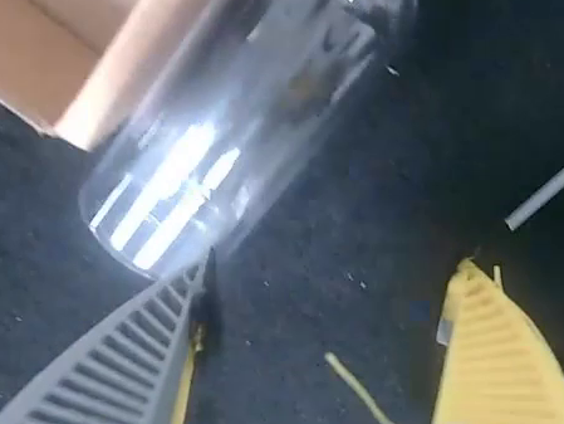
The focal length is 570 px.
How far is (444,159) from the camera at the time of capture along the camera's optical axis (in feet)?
0.56

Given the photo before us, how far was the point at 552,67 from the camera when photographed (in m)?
0.16

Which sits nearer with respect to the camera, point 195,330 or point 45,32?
point 195,330

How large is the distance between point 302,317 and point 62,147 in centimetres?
9.6

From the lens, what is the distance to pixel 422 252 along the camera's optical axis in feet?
0.59

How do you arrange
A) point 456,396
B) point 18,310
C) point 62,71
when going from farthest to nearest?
point 18,310
point 62,71
point 456,396

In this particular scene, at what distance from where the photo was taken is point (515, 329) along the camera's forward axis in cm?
10.7

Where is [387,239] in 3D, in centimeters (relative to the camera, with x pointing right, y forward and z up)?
(3.3, 17.9, -0.9)

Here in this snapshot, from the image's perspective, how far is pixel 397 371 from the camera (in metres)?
0.19

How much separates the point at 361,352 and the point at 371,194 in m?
0.06

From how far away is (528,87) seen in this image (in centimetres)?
16.1

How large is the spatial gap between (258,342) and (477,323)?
0.10 metres

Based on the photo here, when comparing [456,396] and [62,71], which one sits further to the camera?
[62,71]

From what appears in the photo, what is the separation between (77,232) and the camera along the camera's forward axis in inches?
7.60

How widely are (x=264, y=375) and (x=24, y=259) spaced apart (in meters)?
0.09

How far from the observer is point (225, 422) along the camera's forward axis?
208 mm

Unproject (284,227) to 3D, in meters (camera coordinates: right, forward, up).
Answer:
(0.001, 0.183, -0.005)
